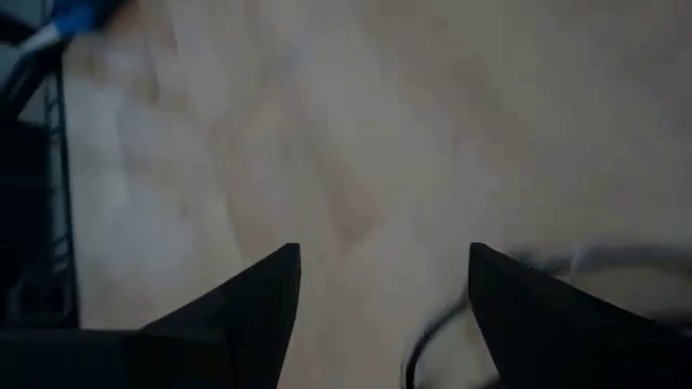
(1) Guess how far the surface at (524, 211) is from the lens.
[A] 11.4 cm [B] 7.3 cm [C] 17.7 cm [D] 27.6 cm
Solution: C
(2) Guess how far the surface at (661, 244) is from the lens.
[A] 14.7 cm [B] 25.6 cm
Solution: A
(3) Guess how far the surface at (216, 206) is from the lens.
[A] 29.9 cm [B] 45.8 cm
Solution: A
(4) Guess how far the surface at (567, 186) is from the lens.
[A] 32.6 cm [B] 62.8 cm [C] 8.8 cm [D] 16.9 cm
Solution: D
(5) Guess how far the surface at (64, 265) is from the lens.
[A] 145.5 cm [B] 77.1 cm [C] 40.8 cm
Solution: C
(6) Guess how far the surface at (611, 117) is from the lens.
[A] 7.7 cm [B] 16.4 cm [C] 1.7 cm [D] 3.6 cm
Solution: B
